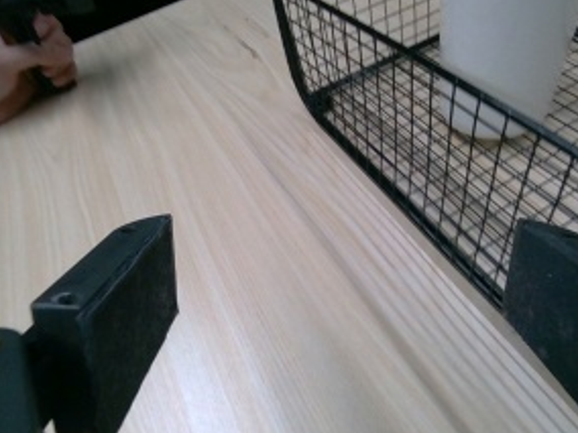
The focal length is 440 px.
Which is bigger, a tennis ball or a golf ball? A tennis ball is bigger than a golf ball.
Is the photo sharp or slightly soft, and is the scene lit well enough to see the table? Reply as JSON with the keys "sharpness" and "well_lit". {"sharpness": "slightly soft", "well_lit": true}
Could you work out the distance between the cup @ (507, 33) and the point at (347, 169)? 12.0 cm
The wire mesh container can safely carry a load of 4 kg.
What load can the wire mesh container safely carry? 4 kg
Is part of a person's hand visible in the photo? Yes, at the upper left.
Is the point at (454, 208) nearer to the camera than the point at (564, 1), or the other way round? The point at (564, 1)
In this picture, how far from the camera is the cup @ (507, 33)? 20.9 cm
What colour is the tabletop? The tabletop is a pale, light wood colour.
